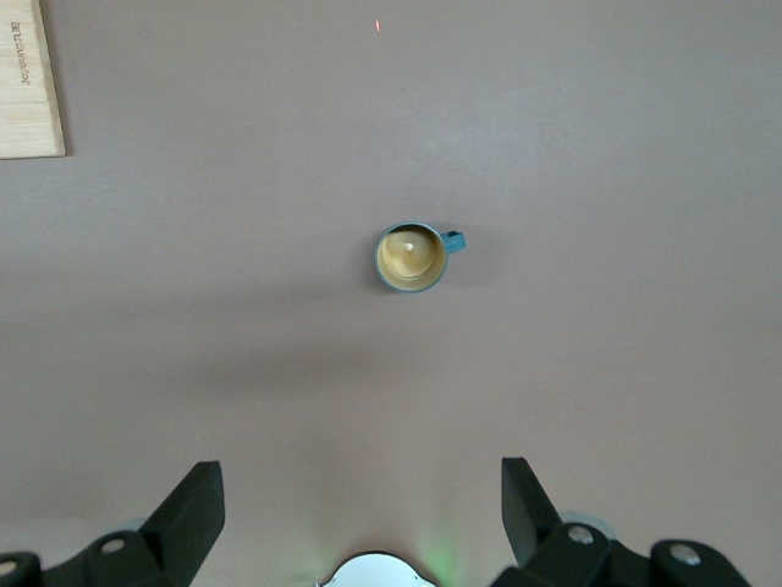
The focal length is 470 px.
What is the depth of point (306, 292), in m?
0.643
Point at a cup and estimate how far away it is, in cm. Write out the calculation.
Position in the image: (411, 253)
Edges: (377, 249), (446, 265)
Apparent size = √((446 - 377)² + (265 - 249)²) = 71 px
Actual size ≈ 9.1 cm
Depth = focal length × actual size / apparent size = 470 × 9.1 / 71 = 60.2 cm
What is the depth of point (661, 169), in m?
0.603
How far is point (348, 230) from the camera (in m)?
0.626
